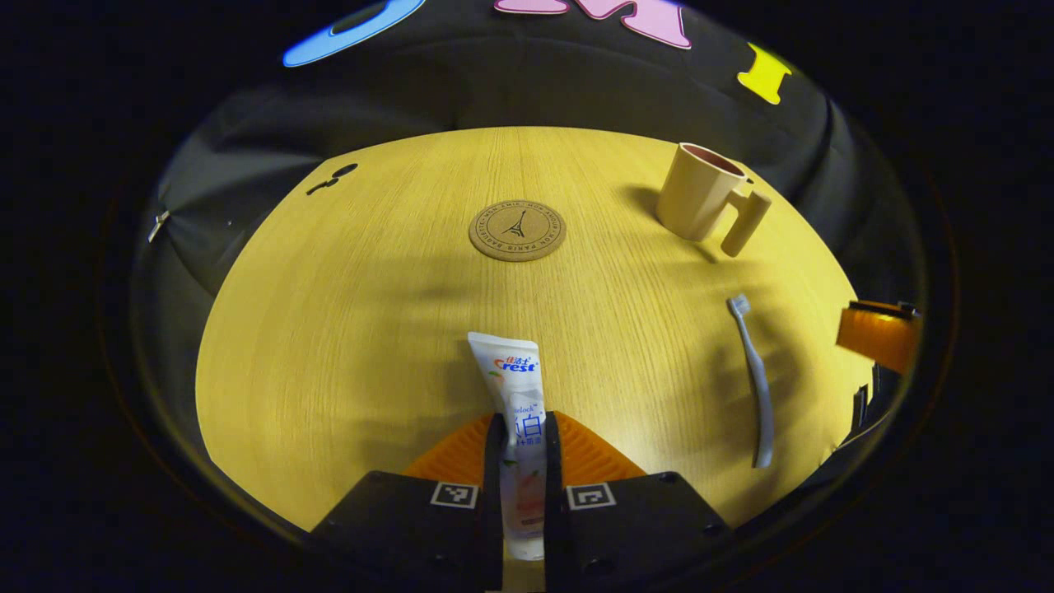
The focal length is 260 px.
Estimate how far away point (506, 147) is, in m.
0.354
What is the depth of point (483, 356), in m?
0.131
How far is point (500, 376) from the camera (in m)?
0.126
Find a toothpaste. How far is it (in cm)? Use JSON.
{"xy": [506, 357], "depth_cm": 13.2}
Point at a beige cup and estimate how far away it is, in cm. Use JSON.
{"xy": [708, 184], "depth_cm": 17.7}
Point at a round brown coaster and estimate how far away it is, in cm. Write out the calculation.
Position in the image: (517, 229)
Edge pixels: (469, 230), (565, 230)
Apparent span = 565 − 469 = 96 px
Actual span ≈ 9.1 cm
Distance = focal length × actual span ÷ apparent span = 260 × 9.1 ÷ 96 = 24.6 cm
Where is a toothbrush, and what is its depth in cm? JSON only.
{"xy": [737, 303], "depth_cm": 19.6}
